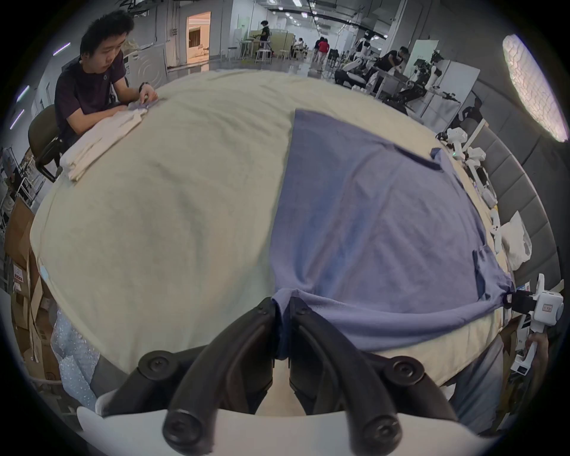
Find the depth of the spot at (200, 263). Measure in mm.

152 millimeters.

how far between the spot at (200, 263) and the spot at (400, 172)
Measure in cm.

39.0 centimeters.

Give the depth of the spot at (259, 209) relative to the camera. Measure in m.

0.192 meters.

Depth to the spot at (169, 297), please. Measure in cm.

13.0 centimeters.

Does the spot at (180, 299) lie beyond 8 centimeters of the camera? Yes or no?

Yes.

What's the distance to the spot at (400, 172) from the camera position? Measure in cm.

29.3 centimeters.

